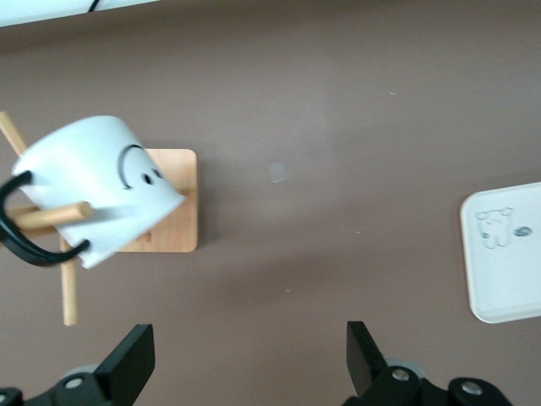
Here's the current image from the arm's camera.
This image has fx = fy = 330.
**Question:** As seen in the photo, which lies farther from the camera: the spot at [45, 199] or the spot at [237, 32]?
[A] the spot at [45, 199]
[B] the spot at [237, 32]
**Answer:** B

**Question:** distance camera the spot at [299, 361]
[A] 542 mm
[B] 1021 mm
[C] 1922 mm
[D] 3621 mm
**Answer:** A

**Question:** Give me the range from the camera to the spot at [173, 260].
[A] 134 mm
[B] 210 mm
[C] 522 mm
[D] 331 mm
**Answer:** C

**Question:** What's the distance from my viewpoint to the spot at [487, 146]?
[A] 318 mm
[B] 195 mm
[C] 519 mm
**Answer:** C

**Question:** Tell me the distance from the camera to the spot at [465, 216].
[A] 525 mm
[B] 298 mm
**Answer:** A

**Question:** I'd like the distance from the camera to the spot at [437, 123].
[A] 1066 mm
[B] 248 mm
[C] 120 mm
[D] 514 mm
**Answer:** D

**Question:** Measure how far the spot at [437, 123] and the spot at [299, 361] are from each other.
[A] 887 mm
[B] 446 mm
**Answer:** B

